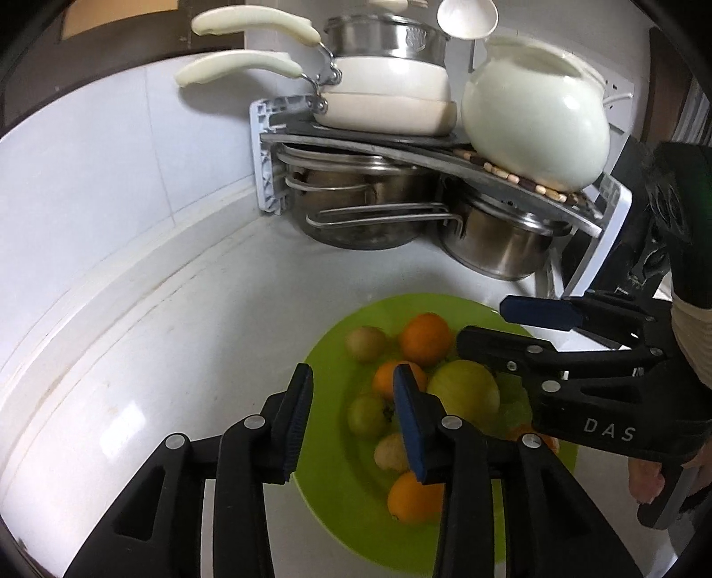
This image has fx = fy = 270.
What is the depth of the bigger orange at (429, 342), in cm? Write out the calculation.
Real size ≈ 3.6 cm
Opposite edges: (406, 325), (446, 354)
Apparent size = √((446 - 406)² + (354 - 325)²) = 49 px
Distance = focal length × real size / apparent size = 270 × 3.6 / 49 = 19.8 cm
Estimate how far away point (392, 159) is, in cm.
23.1
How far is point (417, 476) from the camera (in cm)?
6.8
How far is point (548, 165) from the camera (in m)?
0.158
